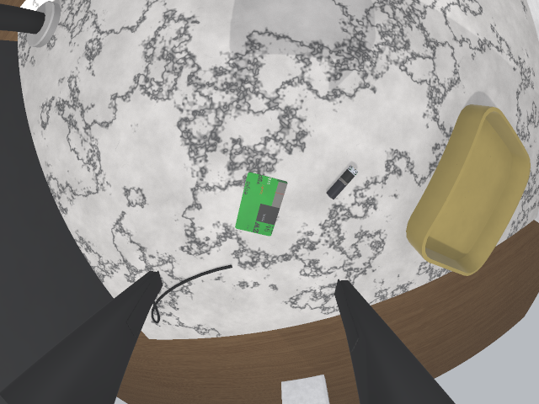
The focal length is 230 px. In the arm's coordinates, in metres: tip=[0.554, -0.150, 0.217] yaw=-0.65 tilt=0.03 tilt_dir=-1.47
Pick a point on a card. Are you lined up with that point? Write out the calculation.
Card: pixel (260, 204)
Spot straight below the gripper: (259, 169)
Error right in the picture ≈ 0.002 m
Error up in the picture ≈ -0.049 m
Picture right, in the arm's axes = (cos(yaw), sin(yaw)) = (cos(-0.65), sin(-0.65)) = (0.796, -0.605)
Picture up, in the arm's axes = (-sin(yaw), cos(yaw)) = (0.605, 0.796)
Move = error right × picture right + error up × picture up = 0.002 × (0.796, -0.605) + (-0.049) × (0.605, 0.796) = (-0.028, -0.040) m
Target = tip + move = (0.554, -0.150) + (-0.028, -0.040) = (0.526, -0.190) m
Length of the move = √((-0.028)² + (-0.040)²) = 0.049 m
Lined up (within 0.02 m)? 0.049 ≥ 0.02, so no
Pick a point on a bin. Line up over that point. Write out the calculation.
Bin: pixel (474, 194)
Spot straight below the gripper: (259, 169)
Error right in the picture ≈ 0.395 m
Error up in the picture ≈ -0.019 m
Picture right, in the arm's axes = (cos(yaw), sin(yaw)) = (cos(-0.65), sin(-0.65)) = (0.796, -0.605)
Picture up, in the arm's axes = (-sin(yaw), cos(yaw)) = (0.605, 0.796)
Move = error right × picture right + error up × picture up = 0.395 × (0.796, -0.605) + (-0.019) × (0.605, 0.796) = (0.303, -0.254) m
Target = tip + move = (0.554, -0.150) + (0.303, -0.254) = (0.857, -0.404) m
Length of the move = √(0.303² + (-0.254)²) = 0.395 m
Already lined up (within 0.02 m)? 0.395 ≥ 0.02, so no
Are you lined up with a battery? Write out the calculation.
Battery: pixel (342, 182)
Spot straight below the gripper: (259, 169)
Error right in the picture ≈ 0.108 m
Error up in the picture ≈ -0.010 m
Picture right, in the arm's axes = (cos(yaw), sin(yaw)) = (cos(-0.65), sin(-0.65)) = (0.796, -0.605)
Picture up, in the arm's axes = (-sin(yaw), cos(yaw)) = (0.605, 0.796)
Move = error right × picture right + error up × picture up = 0.108 × (0.796, -0.605) + (-0.010) × (0.605, 0.796) = (0.080, -0.073) m
Target = tip + move = (0.554, -0.150) + (0.080, -0.073) = (0.634, -0.223) m
Length of the move = √(0.080² + (-0.073)²) = 0.108 m
Lined up (within 0.02 m)? 0.108 ≥ 0.02, so no
